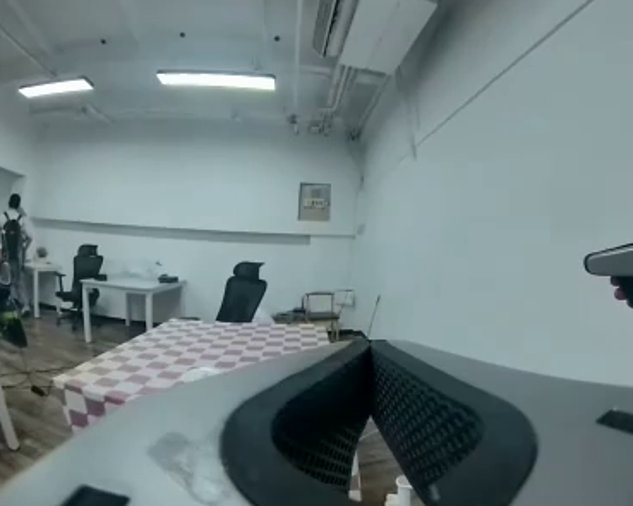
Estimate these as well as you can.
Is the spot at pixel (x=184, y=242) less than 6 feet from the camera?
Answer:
No.
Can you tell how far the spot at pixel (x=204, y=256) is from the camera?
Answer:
Roughly 11.7 feet.
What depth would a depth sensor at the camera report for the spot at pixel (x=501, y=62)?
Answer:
Roughly 2.9 feet.
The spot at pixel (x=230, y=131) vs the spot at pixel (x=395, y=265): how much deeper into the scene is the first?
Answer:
Roughly 3.5 feet.
